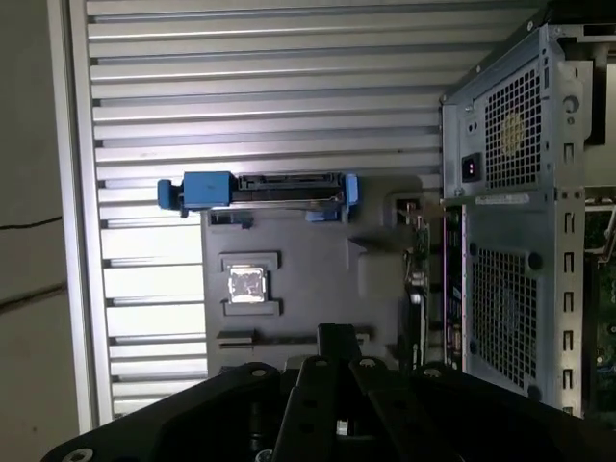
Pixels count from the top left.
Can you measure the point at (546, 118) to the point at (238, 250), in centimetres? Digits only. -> 26.8
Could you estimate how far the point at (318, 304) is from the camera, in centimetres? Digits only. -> 37.3
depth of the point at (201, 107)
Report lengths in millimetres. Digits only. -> 370
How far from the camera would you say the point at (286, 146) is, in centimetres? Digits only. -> 37.3
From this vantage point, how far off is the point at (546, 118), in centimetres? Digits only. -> 21.4
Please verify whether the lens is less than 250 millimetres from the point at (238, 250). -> nope
